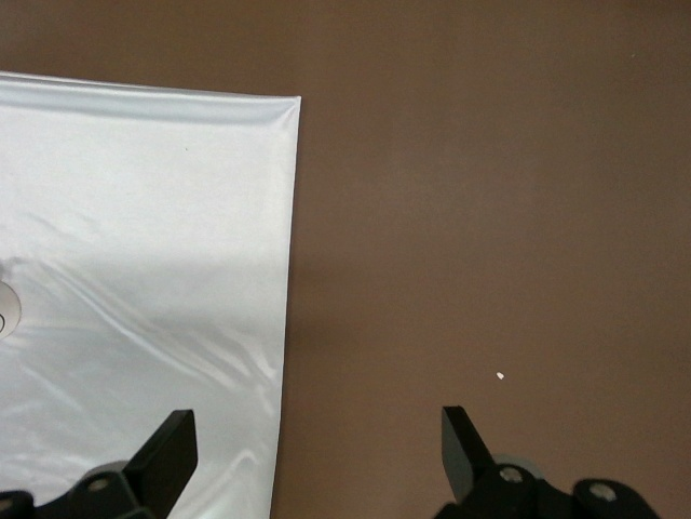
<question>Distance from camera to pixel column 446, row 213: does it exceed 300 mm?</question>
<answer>Yes.</answer>
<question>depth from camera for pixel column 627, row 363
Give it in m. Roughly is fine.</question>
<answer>0.57 m.</answer>
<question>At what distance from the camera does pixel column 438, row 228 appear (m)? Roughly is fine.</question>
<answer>0.56 m.</answer>
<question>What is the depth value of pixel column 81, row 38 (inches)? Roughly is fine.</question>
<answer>21 in.</answer>
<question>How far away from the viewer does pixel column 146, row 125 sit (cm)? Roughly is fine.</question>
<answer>53 cm.</answer>
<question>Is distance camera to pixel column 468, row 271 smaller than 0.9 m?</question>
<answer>Yes.</answer>
